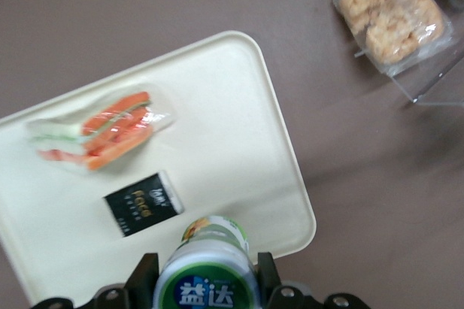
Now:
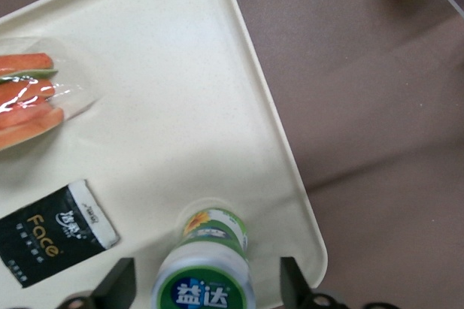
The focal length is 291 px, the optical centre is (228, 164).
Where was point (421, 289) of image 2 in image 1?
[377, 249]
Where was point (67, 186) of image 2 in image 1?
[157, 173]
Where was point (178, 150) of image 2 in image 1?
[224, 154]
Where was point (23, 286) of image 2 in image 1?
[125, 235]
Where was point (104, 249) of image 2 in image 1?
[176, 214]
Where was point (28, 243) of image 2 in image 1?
[131, 208]
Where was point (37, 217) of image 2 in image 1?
[139, 192]
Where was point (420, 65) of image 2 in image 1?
[377, 107]
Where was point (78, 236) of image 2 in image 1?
[163, 204]
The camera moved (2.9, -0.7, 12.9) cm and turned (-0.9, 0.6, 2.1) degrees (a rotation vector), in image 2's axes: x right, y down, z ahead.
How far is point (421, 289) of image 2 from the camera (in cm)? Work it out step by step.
Match in image 1: (377, 249)
Lens distortion: small
Corrected for the turn = (377, 249) rotated by (0.9, -0.6, -2.1) degrees = (375, 238)
Shift in y = 238 - 289 = -51 px
Pixels from centre = 238 - 164 = 74 px
Depth = (focal length * move down - pixels from centre * move ahead) / shift = (291 * (-0.7) - 74 * 12.9) / (-51) = (-203.7 - 954.6) / (-51) = -1158.3 / (-51) = 22.7 cm
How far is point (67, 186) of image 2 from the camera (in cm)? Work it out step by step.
Match in image 1: (157, 173)
Lens distortion: small
Corrected for the turn = (157, 173) rotated by (0.9, -0.6, -2.1) degrees = (154, 171)
Shift in x = 154 - 67 = 87 px
Pixels from centre = 154 - 228 = -74 px
Depth = (focal length * move right - pixels from centre * move ahead) / shift = (291 * 2.9 - (-74) * 12.9) / 87 = (843.9 - (-954.6)) / 87 = 1798.5 / 87 = 20.7 cm
